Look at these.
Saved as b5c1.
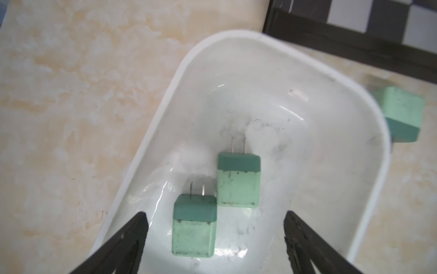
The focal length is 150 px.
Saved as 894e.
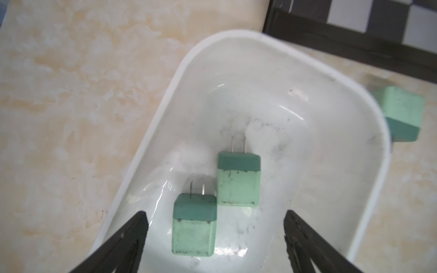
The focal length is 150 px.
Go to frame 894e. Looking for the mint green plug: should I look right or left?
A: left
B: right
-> B
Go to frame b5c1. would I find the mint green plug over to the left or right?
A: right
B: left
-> A
